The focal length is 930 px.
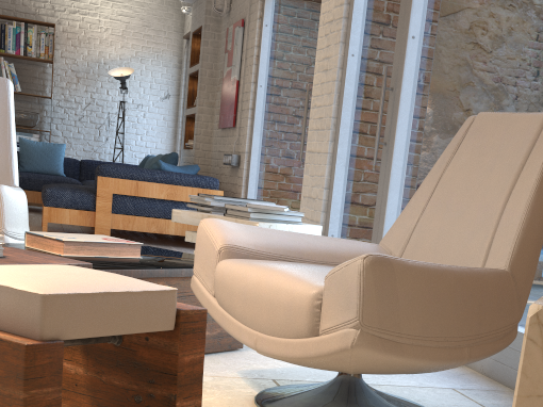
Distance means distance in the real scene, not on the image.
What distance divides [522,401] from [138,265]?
182 cm

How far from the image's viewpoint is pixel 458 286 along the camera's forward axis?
2.44m

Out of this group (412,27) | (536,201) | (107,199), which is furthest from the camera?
(107,199)

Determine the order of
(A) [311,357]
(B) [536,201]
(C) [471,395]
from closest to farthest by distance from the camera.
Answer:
(A) [311,357] < (B) [536,201] < (C) [471,395]

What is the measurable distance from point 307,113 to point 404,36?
1641 millimetres

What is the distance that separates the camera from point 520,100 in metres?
3.91

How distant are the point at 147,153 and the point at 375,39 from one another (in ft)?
24.7

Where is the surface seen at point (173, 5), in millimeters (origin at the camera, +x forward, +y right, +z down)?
(12963, -1230, -2454)

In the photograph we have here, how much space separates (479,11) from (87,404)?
110 inches

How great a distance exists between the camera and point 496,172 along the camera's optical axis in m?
3.01

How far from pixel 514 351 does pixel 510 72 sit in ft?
3.96

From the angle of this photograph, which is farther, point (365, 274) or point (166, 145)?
point (166, 145)

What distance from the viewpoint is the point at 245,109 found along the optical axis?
8787 mm

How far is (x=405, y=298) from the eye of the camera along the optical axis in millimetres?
2330

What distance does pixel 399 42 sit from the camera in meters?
5.19

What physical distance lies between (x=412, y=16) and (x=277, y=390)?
275 centimetres

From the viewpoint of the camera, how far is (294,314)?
2505 mm

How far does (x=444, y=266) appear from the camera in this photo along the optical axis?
95.8 inches

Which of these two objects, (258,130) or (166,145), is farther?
(166,145)

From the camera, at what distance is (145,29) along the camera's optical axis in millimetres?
12890

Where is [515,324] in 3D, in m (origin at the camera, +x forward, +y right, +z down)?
(2.73, 0.73, 0.35)

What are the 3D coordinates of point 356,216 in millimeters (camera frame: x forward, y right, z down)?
(5777, 517, 79)

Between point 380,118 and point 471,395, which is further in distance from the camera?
point 380,118
